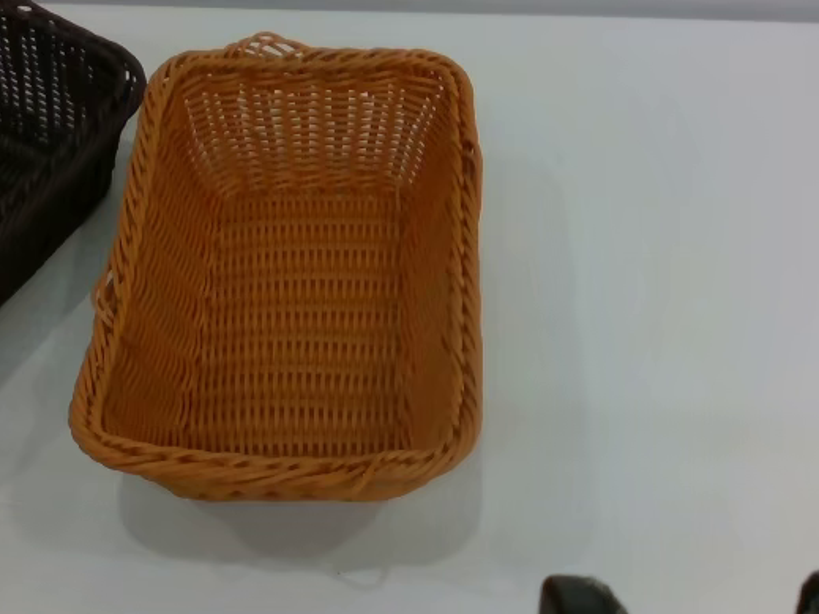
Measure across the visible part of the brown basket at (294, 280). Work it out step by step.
Physical size ≈ 19.1 cm
Opposite edges: (107, 265), (478, 269)
Apparent size = √((478 - 107)² + (269 - 265)²) = 371 px
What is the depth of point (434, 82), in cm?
56.8
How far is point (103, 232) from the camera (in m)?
0.62
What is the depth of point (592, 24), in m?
0.70
